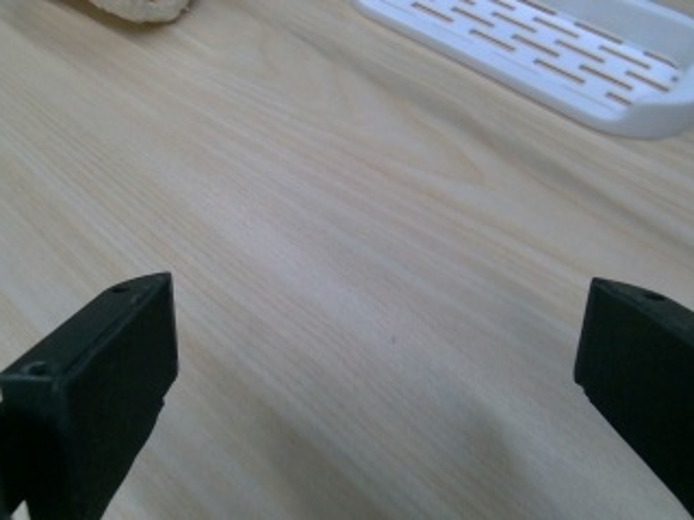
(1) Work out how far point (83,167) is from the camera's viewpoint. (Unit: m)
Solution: 0.167 m
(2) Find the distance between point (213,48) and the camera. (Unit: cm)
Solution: 20.3 cm
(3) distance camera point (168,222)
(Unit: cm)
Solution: 15.6 cm
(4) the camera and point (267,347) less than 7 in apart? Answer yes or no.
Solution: yes
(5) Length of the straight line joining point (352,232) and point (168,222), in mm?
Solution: 62 mm
